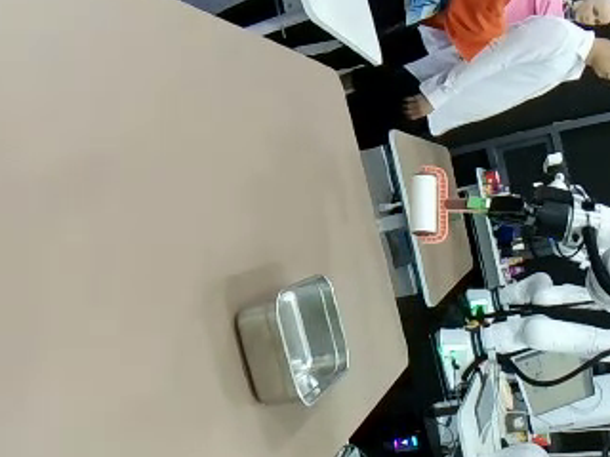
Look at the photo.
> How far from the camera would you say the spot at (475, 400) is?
about 252.8 cm
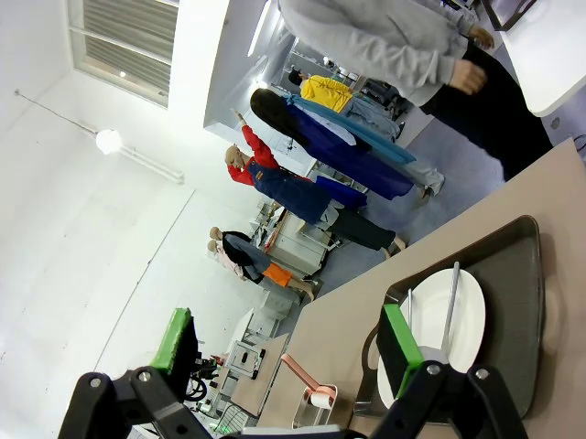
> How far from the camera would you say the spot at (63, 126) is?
about 428.7 cm
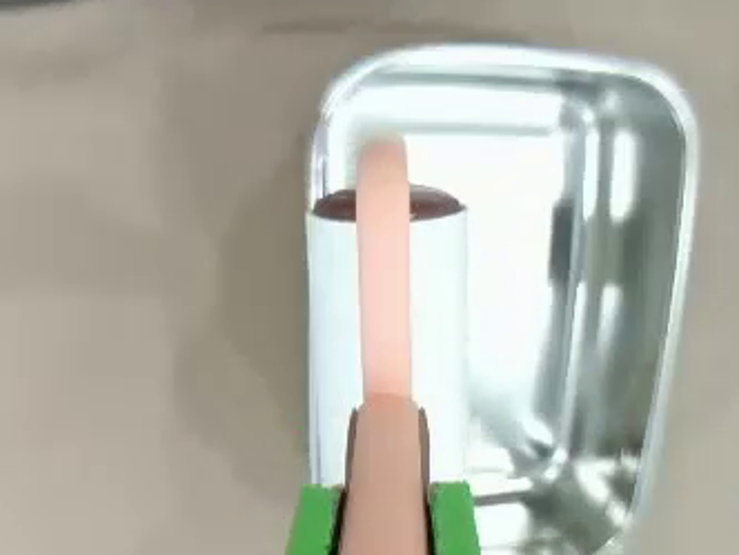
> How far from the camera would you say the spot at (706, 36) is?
about 30.5 cm
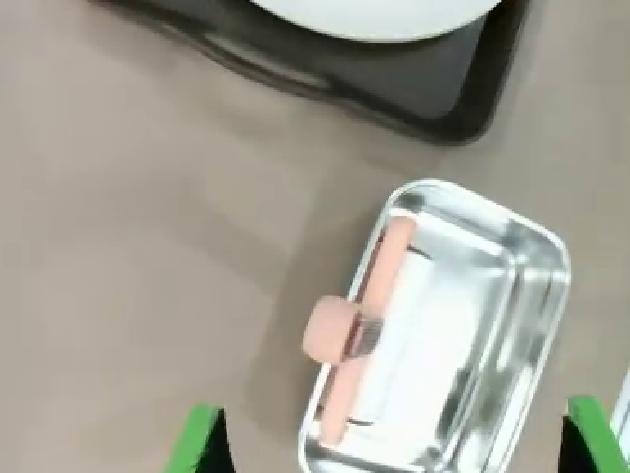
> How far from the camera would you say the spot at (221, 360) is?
about 35.3 cm
